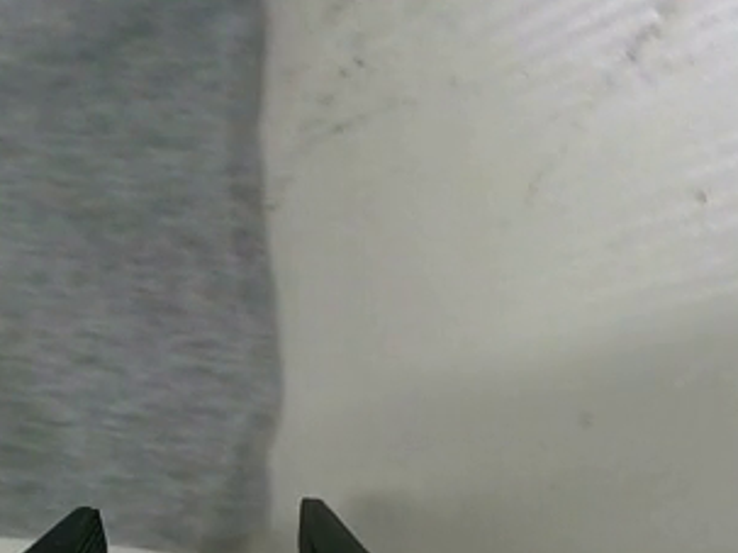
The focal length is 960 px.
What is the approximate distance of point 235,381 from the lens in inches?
6.81

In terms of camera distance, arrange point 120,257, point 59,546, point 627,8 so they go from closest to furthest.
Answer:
point 59,546
point 627,8
point 120,257

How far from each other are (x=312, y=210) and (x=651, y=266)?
0.178 ft

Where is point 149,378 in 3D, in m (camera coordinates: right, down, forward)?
(-0.042, 0.019, 0.178)

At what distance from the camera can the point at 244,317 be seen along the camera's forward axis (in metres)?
0.171

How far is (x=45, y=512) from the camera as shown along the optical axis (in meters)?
0.188

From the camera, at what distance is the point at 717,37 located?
146mm

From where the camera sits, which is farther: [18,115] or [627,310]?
[18,115]

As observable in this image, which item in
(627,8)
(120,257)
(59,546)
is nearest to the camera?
(59,546)

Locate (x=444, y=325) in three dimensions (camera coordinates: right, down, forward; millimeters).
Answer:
(12, 8, 161)

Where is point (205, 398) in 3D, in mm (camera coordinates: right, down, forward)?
(-30, 23, 175)

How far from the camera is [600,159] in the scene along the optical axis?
15.2 cm

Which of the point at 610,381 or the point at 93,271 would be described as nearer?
the point at 610,381

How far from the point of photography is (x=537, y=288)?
0.156 meters

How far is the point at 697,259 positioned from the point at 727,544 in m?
0.044

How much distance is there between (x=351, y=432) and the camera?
167 mm

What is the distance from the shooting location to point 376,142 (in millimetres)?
162

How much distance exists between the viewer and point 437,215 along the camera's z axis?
160 mm

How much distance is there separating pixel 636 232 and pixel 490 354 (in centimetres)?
2.9

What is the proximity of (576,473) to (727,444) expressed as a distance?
0.073 feet

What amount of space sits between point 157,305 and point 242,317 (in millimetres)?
18
